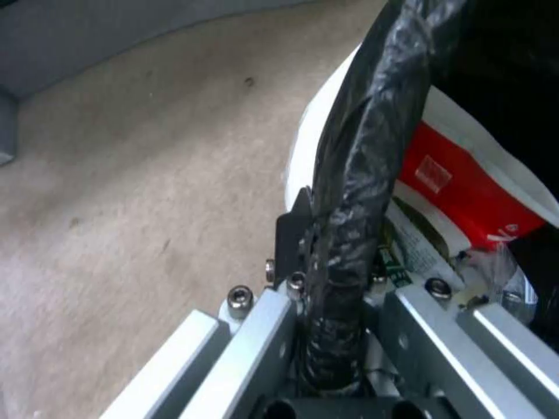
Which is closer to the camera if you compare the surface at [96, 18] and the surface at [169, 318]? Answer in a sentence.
That's the surface at [169, 318].

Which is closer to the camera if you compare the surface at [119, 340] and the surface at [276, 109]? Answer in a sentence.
That's the surface at [119, 340].

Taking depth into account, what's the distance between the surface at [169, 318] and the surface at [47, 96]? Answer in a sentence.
My estimate is 466mm.

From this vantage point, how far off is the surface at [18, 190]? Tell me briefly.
About 522mm.

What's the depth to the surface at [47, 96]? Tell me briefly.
Depth: 583mm.

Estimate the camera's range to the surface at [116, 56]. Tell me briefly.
About 593mm.

